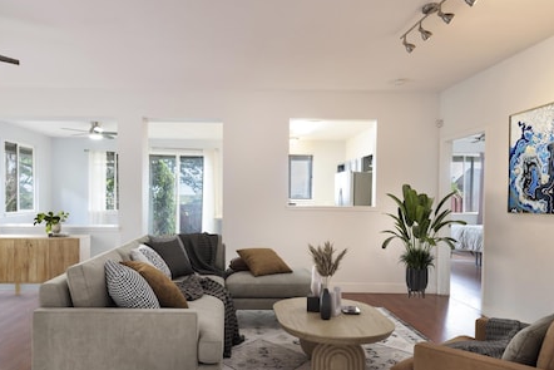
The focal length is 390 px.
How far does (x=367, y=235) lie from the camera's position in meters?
5.52

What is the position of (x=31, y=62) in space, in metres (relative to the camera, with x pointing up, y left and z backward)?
(1.33, 2.66, -4.03)

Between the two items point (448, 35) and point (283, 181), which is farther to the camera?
point (283, 181)

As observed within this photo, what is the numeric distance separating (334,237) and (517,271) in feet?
6.81

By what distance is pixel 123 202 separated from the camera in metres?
5.07

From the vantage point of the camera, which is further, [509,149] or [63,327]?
[509,149]

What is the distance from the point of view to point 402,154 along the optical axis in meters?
5.61

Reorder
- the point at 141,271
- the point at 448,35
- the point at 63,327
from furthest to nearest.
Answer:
the point at 448,35 → the point at 141,271 → the point at 63,327

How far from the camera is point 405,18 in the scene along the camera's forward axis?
131 inches

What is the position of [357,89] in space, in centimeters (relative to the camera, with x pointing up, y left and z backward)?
(126, -105, -544)

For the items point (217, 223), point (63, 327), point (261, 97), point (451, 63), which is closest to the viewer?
point (63, 327)

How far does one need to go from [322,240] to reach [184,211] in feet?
12.2

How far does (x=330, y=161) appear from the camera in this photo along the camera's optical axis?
357 inches

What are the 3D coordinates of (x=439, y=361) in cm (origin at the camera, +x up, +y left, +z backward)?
(-83, -75, -187)

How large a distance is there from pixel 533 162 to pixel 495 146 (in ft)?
2.06

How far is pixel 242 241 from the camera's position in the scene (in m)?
5.30

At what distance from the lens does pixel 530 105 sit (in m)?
4.06

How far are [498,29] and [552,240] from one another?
6.27 feet

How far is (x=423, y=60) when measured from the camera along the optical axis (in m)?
4.37

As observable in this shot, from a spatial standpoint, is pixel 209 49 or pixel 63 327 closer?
pixel 63 327

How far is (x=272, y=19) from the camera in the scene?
10.6 ft

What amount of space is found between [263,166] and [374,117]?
1654 millimetres

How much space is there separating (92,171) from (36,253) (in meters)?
3.74
